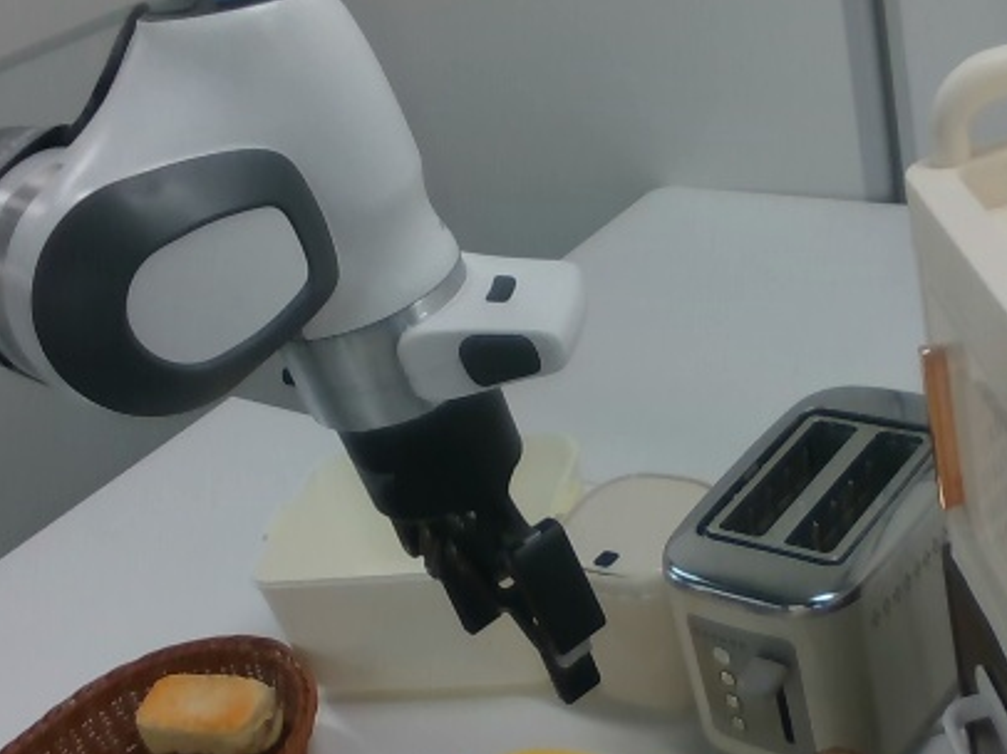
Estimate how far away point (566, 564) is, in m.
0.661
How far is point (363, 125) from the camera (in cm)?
57.7
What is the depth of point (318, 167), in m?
0.570
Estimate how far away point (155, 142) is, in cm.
53.8
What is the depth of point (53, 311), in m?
0.523
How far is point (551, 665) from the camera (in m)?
0.699
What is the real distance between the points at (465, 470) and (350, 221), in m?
0.126
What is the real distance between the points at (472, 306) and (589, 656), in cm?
18.1
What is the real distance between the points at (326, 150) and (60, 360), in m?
0.125
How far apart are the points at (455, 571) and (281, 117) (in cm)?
28.2
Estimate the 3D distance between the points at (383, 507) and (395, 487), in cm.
2.0
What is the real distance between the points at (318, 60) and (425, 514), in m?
0.202
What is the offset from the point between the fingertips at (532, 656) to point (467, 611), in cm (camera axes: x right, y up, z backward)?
-3.5, 2.0, -2.3
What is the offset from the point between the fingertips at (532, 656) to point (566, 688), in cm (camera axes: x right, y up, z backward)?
1.9, -0.9, 4.7
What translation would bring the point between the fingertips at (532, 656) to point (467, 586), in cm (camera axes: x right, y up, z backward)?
-3.4, 3.3, -1.9
